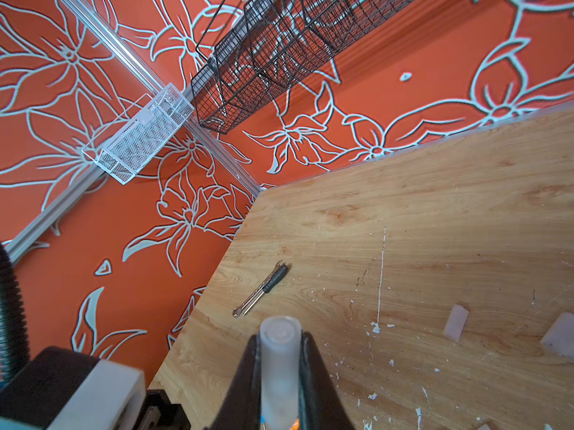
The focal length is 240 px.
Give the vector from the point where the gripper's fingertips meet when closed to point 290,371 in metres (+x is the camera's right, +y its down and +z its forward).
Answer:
(0.004, -0.004, -0.023)

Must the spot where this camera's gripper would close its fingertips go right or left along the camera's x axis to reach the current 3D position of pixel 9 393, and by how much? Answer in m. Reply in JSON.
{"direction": "left", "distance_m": 0.103}

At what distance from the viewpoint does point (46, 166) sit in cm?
56.6

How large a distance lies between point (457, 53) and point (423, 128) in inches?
5.55

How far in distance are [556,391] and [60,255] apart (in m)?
0.862

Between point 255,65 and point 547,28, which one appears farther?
point 255,65

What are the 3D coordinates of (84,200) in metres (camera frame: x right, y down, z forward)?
(-0.526, -0.035, 0.610)

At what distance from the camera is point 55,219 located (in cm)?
55.5

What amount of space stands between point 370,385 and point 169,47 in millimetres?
812

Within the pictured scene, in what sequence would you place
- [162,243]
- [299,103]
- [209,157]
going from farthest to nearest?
[209,157] → [162,243] → [299,103]

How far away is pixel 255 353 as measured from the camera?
81mm

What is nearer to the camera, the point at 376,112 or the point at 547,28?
the point at 547,28

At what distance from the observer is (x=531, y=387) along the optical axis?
0.234 m

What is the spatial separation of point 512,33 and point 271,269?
0.582 meters

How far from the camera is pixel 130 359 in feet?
2.141

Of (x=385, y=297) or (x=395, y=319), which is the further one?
(x=385, y=297)

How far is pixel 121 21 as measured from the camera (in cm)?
62.4

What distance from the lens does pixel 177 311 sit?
74.4cm

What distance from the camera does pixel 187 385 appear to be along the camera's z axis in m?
0.541

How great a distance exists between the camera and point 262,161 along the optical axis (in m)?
0.839

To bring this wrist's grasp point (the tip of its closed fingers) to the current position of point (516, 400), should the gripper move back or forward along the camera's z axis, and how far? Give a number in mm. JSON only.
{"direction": "forward", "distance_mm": 140}

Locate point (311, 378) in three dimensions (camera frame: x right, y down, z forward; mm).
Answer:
(7, 43, 69)

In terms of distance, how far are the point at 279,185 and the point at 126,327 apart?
23.93 inches

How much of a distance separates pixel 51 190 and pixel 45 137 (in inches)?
4.85

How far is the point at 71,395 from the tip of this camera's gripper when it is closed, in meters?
0.086

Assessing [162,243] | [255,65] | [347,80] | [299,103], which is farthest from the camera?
[162,243]

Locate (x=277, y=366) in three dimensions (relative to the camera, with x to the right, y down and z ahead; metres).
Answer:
(-0.003, 0.045, 0.079)
